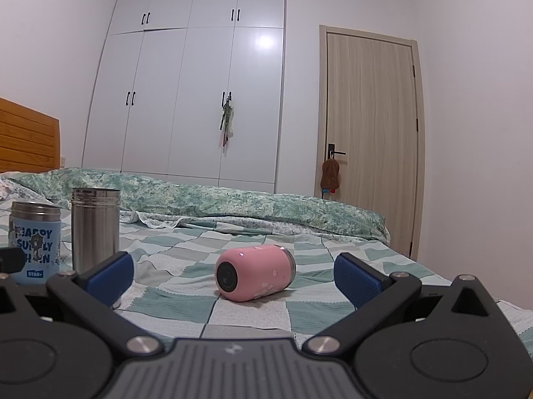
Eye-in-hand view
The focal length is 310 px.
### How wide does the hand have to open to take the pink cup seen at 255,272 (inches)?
approx. 3.1 in

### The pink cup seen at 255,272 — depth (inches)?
approx. 16.8 in

